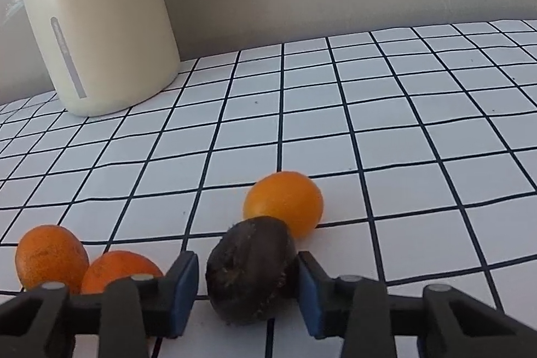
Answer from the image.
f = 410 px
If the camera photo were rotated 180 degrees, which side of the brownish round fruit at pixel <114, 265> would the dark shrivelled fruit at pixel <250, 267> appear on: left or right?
left
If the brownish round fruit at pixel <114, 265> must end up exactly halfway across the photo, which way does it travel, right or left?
right
